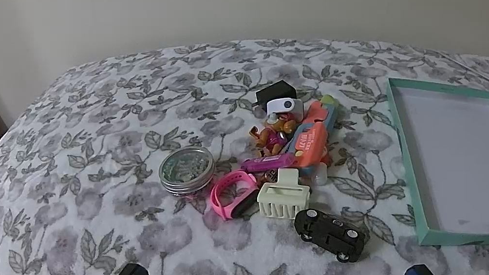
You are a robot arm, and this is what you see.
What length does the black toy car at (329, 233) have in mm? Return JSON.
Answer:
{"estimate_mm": 74}
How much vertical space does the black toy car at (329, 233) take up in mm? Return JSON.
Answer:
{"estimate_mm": 32}
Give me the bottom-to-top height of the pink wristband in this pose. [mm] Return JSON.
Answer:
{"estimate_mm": 16}
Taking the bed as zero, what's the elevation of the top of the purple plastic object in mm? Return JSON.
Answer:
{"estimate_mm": 45}
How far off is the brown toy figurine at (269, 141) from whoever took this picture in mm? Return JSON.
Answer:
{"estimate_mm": 379}
